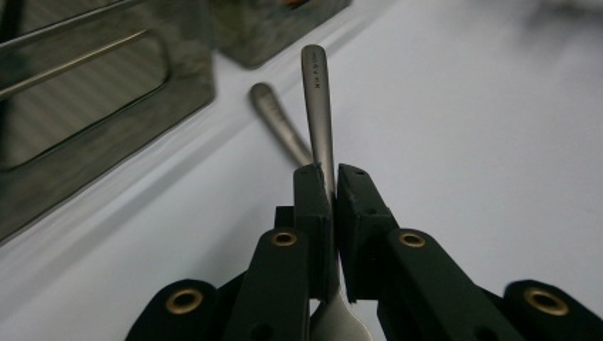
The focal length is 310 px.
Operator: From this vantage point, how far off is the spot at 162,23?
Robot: approximately 14.1 centimeters
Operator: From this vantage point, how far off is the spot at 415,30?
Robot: approximately 28.1 centimeters
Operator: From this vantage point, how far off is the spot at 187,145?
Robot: approximately 18.2 centimeters
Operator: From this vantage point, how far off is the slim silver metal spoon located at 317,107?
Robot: approximately 12.0 centimeters
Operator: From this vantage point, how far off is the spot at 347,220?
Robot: approximately 8.3 centimeters
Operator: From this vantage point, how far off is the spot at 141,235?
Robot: approximately 14.8 centimeters
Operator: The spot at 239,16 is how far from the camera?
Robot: approximately 19.3 centimeters
